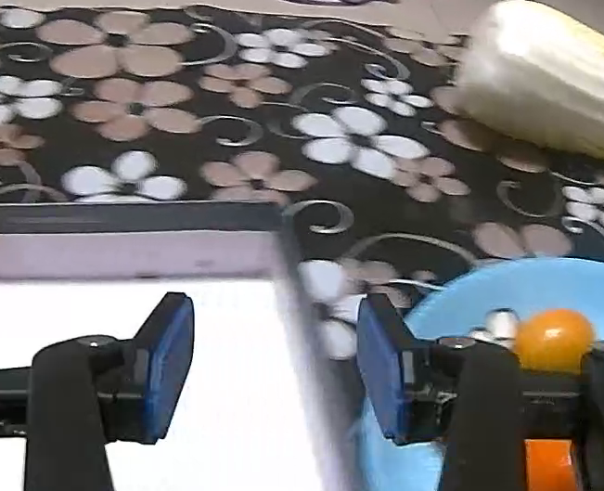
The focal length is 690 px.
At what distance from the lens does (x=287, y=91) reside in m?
0.442

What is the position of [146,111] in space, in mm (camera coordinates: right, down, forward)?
(-93, -79, 401)

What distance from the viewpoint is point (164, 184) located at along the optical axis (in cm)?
35.6

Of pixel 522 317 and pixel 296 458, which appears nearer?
pixel 296 458

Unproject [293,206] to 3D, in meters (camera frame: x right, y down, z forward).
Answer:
(-0.004, -0.020, 0.359)

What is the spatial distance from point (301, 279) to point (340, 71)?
0.247 metres

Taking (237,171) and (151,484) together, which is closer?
(151,484)

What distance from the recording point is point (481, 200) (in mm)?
389

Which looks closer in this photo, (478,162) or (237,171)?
(237,171)

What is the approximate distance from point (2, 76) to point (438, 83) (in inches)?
11.86

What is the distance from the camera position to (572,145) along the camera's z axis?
1.385 ft

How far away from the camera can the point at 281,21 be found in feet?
1.693

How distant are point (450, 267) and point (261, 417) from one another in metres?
0.133

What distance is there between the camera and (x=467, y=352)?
110 millimetres

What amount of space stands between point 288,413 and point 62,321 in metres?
0.101

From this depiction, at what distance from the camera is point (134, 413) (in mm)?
105

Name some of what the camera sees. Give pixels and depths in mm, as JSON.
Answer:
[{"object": "white box", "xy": [110, 257], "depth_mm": 291}]

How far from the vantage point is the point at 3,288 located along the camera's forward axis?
284 millimetres
